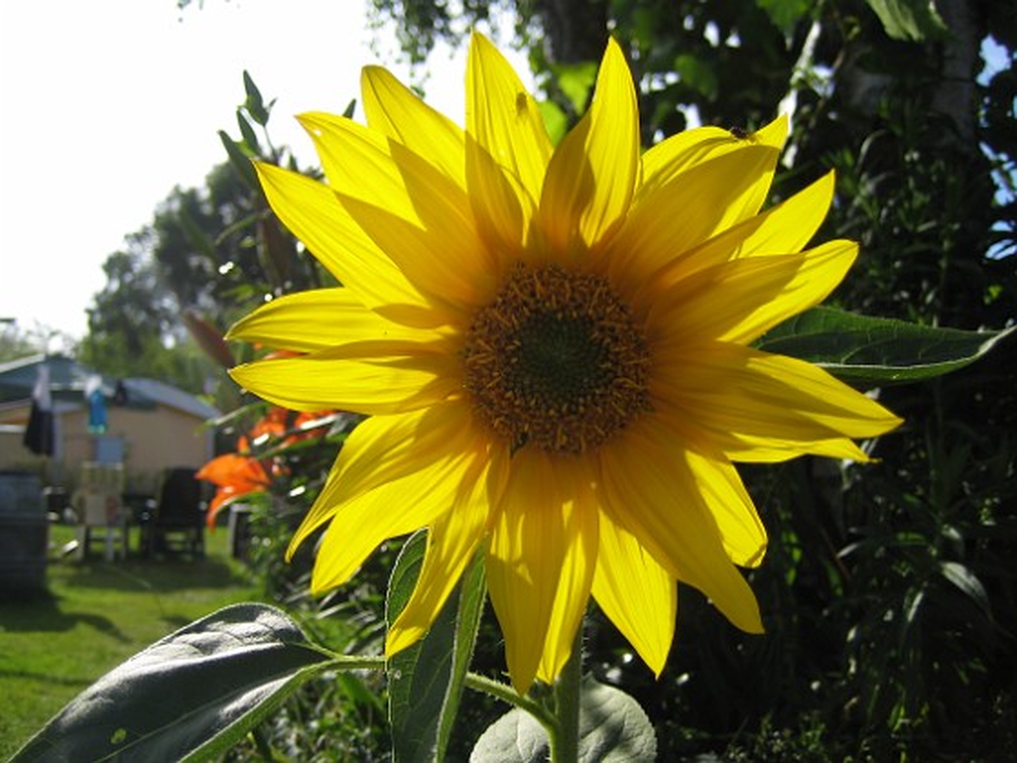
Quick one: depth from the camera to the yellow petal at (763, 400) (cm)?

42.8

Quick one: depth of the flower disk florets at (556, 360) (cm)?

48.4

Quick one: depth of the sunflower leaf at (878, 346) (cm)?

43.2

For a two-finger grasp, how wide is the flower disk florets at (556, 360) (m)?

0.057

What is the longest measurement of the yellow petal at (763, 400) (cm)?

7.0

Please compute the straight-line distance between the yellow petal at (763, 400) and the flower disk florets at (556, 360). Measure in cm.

8.1

